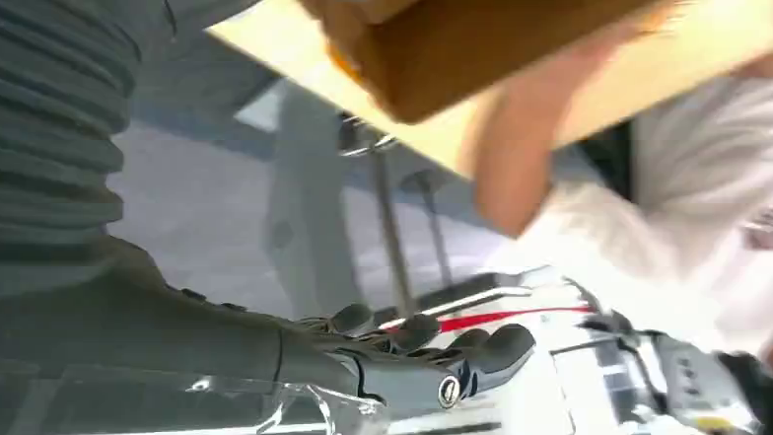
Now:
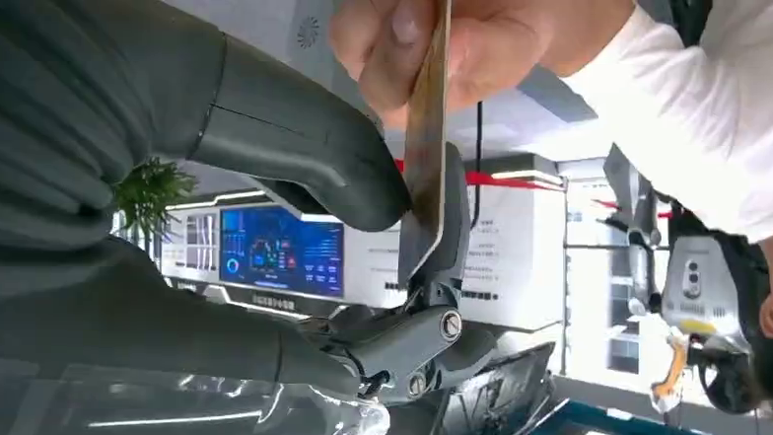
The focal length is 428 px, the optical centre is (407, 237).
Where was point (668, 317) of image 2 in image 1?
[681, 417]
